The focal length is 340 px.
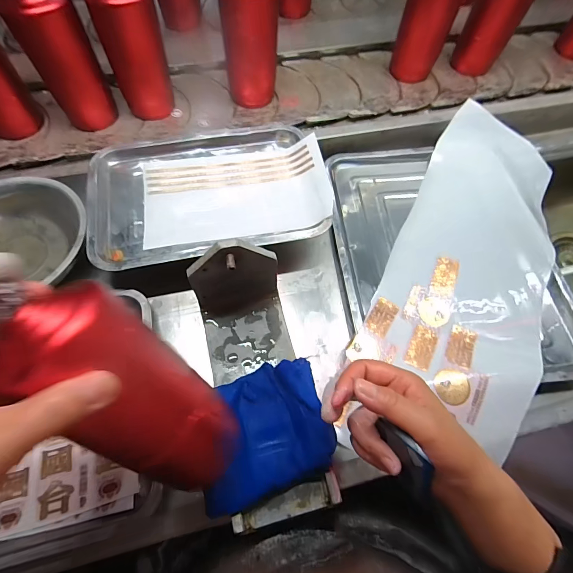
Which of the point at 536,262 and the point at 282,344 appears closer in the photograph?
the point at 282,344

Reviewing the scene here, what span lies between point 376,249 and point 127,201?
1.164 feet

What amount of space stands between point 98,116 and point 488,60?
27.41 inches

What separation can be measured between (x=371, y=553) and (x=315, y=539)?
5.3 cm

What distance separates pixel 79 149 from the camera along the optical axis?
1.721 ft

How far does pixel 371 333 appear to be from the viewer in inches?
16.37

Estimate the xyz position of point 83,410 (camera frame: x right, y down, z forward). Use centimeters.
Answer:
(-10.5, 6.4, 17.1)

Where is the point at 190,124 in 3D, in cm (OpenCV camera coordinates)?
(-16.3, -27.2, 56.4)

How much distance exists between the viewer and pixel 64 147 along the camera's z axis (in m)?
0.526

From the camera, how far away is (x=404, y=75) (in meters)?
0.623

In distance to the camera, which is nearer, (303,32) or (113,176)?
(113,176)

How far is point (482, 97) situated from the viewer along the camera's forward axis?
0.612 meters

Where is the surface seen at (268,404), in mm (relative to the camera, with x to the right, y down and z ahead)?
(-19, 122, 352)

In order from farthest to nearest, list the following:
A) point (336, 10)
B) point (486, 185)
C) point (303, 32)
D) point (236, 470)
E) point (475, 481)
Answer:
1. point (336, 10)
2. point (303, 32)
3. point (486, 185)
4. point (236, 470)
5. point (475, 481)

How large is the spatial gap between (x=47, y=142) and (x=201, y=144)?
0.847ft

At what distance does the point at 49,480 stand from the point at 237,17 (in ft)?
2.022

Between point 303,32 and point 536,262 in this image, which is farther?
point 303,32

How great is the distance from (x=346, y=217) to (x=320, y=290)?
135 mm

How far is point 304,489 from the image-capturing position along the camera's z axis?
1.097 ft

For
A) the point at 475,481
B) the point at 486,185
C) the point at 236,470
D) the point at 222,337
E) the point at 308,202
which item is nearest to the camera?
the point at 475,481

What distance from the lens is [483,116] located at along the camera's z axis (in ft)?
1.894

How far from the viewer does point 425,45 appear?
57.8 cm

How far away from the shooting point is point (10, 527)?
1.046ft
